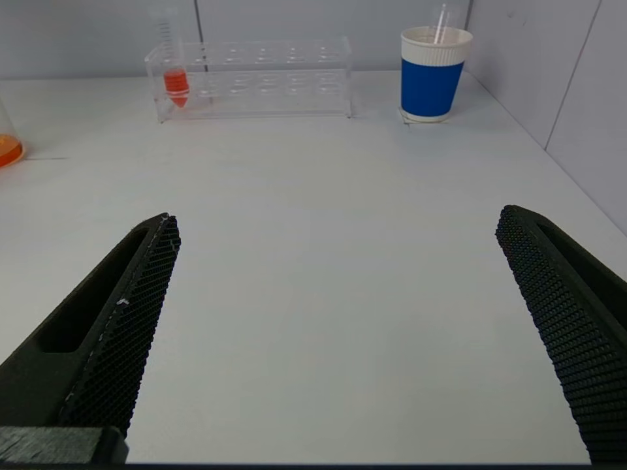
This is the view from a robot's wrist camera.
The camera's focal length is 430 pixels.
estimated width of the blue paper cup ... 0.063 metres
